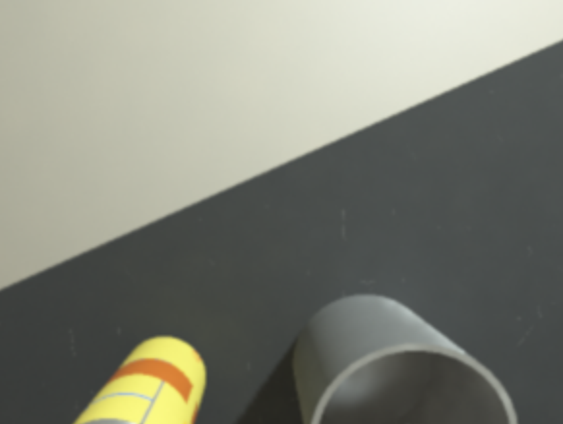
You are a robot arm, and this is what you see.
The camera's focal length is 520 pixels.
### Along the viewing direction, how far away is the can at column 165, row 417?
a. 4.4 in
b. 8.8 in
b

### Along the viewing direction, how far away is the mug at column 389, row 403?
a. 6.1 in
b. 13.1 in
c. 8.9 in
b

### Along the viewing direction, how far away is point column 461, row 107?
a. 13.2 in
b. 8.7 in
a

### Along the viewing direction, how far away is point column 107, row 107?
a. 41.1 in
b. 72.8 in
a

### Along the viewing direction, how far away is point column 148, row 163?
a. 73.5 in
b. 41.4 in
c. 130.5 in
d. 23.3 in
b

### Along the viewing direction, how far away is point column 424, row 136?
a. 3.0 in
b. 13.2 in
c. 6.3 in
b

